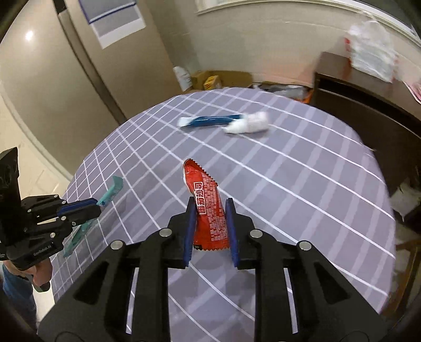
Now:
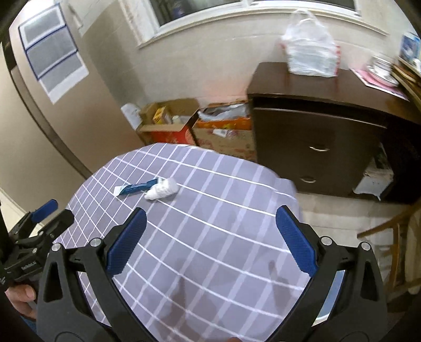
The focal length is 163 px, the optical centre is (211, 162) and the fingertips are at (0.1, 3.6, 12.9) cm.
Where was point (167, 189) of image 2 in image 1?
[264, 121]
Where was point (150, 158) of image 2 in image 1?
[227, 98]
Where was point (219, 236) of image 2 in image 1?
[321, 182]
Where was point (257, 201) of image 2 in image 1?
[353, 155]
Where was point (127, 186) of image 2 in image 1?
[199, 117]
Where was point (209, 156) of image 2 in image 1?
[299, 106]
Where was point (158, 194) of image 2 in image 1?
[248, 125]
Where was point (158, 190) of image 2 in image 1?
[250, 121]
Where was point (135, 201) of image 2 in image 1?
[206, 134]
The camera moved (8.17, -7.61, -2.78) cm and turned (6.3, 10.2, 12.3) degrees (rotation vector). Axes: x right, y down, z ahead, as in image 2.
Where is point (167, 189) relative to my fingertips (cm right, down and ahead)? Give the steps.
Same point in image 1: (264, 121)
Lens distortion: small
With the camera's turn undone = (264, 121) rotated by (-6.3, -10.2, -12.3) degrees = (225, 134)
Disparity in x = 225 − 167 = 58 px
Pixels from centre = 225 − 211 = 14 px
Depth = (focal length × move right − pixels from centre × move ahead) ÷ disparity = (163 × 8.17 − 14 × (-2.78)) ÷ 58 = (1331.71 − (-38.92)) ÷ 58 = 1370.63 ÷ 58 = 23.6 cm
Right of the camera ≈ -6.5 cm
Down from the camera ≈ 4.0 cm
From the fingertips = (right, down, depth) − fingertips = (-6.5, 4.0, 23.6) − (0.1, 3.6, 12.9) = (-6.6, 0.4, 10.7) cm
Between the fingers? no
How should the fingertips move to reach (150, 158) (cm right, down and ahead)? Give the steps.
Same point in image 1: (227, 98)
Lens distortion: too large to triangulate
Depth ≈ 31.9 cm
Right of the camera ≈ -12.6 cm
Down from the camera ≈ -0.7 cm
From the fingertips = (right, down, depth) − fingertips = (-12.6, -0.7, 31.9) − (0.1, 3.6, 12.9) = (-12.7, -4.3, 19.0) cm
Between the fingers? no
